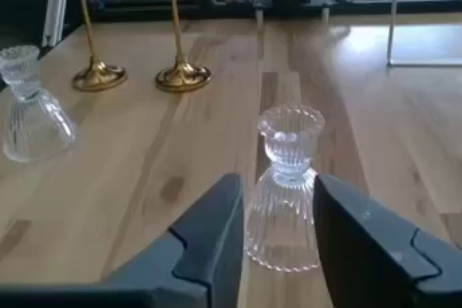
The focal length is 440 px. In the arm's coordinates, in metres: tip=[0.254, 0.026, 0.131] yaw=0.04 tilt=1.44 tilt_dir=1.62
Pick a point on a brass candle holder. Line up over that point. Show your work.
Brass candle holder: pixel (186, 77)
Going straight down, the gripper lands: below the picture
Error right in the picture ~ -0.089 m
Error up in the picture ~ 0.386 m
Picture right, in the arm's axes = (cos(yaw), sin(yaw)) = (cos(0.04), sin(0.04)) = (0.999, 0.040)
Picture up, in the arm's axes = (-sin(yaw), cos(yaw)) = (-0.040, 0.999)
Move = error right * picture right + error up * picture up = -0.089 * (0.999, 0.040) + 0.386 * (-0.040, 0.999) = (-0.104, 0.382) m
Goal = tip + move = (0.254, 0.026) + (-0.104, 0.382) = (0.150, 0.408) m
Distance to move = sqrt((-0.104)**2 + 0.382**2) = 0.396 m
Lined up before the move (within 0.02 m)? 0.396 >= 0.02, so no
